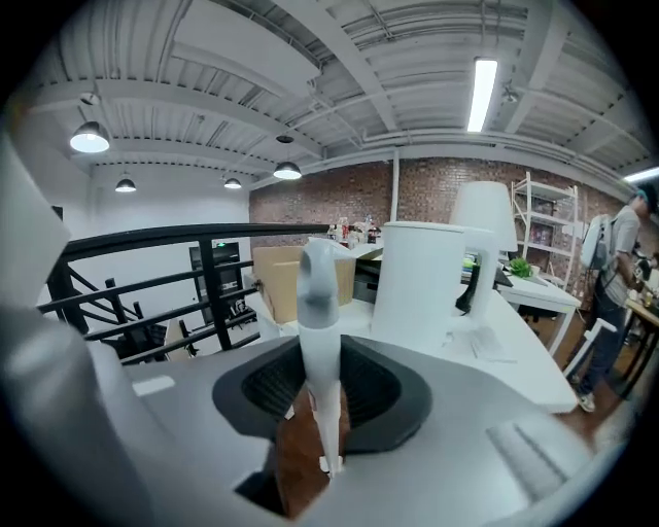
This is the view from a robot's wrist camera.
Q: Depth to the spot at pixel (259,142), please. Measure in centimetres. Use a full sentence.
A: Along the camera's viewing axis, the spot at pixel (259,142) is 299.5 centimetres out.
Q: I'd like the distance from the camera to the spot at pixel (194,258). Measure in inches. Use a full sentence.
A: The camera sees the spot at pixel (194,258) at a depth of 176.6 inches.
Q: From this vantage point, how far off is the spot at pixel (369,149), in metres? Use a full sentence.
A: From the lens, the spot at pixel (369,149) is about 2.788 metres away.
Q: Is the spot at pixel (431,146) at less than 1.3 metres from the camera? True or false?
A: False
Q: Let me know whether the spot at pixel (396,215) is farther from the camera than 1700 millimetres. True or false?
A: True
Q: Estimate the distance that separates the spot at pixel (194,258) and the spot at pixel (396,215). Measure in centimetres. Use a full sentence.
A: The distance of the spot at pixel (194,258) from the spot at pixel (396,215) is about 628.3 centimetres.
